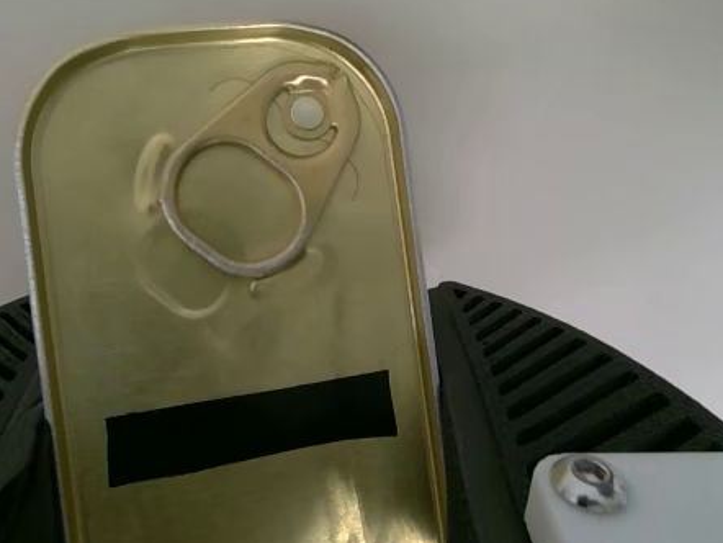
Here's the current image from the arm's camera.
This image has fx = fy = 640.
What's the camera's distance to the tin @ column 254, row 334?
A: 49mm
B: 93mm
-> B: 93mm
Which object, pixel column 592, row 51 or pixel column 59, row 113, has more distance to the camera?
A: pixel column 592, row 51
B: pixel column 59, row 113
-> A: pixel column 592, row 51
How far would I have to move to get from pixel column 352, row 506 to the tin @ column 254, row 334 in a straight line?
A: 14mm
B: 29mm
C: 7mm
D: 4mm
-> B: 29mm
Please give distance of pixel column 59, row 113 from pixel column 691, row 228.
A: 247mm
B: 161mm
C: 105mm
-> B: 161mm
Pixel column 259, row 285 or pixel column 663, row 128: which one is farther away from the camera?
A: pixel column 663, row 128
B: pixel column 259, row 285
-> A: pixel column 663, row 128
